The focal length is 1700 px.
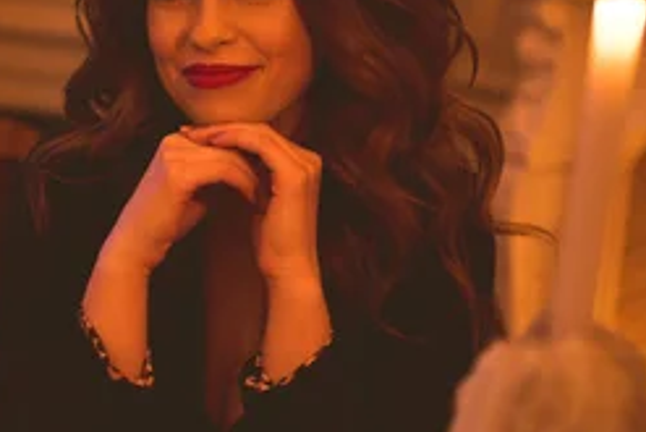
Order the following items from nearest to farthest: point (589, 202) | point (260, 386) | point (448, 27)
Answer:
point (589, 202)
point (260, 386)
point (448, 27)

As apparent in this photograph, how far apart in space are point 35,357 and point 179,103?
0.81ft

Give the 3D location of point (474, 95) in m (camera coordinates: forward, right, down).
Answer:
(3.56, 0.31, -0.25)

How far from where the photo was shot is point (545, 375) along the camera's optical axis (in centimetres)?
74

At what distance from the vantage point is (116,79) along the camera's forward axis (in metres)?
1.56

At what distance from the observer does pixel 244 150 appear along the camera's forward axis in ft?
4.56

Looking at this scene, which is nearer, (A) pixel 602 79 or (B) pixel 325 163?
(A) pixel 602 79

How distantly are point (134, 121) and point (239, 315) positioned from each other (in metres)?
0.20

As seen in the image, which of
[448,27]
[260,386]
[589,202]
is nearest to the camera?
[589,202]

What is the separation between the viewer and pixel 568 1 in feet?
9.59

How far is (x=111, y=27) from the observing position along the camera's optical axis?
1552 millimetres

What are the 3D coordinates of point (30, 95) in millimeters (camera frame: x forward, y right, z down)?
(3956, -688, -284)

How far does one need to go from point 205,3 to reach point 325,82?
17 cm

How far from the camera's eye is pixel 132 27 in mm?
1550

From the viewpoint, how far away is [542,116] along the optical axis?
296cm

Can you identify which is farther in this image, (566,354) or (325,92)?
(325,92)

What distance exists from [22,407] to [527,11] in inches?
83.0

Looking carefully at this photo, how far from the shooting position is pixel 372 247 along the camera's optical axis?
1.45 meters

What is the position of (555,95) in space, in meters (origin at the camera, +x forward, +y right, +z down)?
(2.95, 0.39, -0.20)

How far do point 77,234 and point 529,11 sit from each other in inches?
68.5

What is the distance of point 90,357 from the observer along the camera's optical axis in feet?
4.55

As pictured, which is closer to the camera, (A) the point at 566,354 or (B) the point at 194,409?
(A) the point at 566,354

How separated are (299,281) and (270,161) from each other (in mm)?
98
